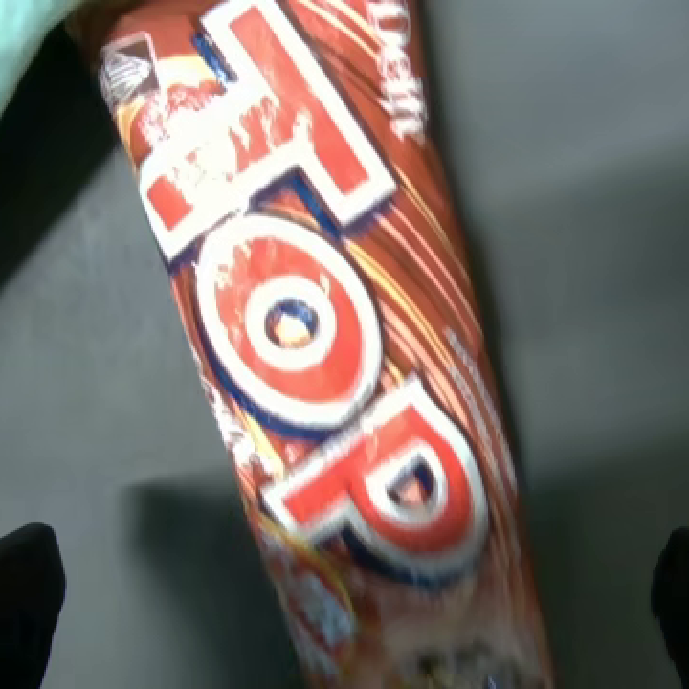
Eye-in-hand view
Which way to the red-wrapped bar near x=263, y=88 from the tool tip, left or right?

left

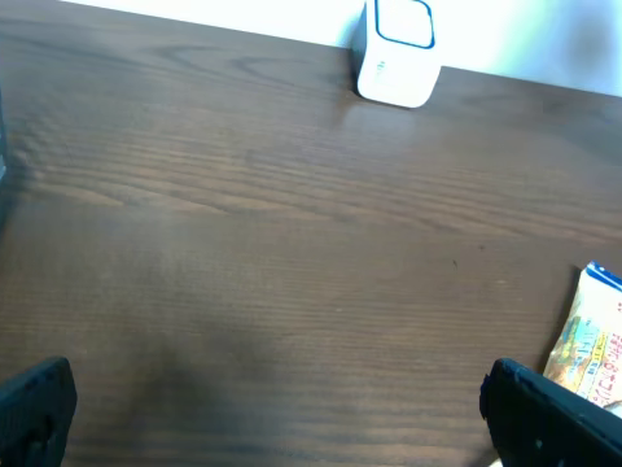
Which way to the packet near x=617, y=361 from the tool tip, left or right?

right

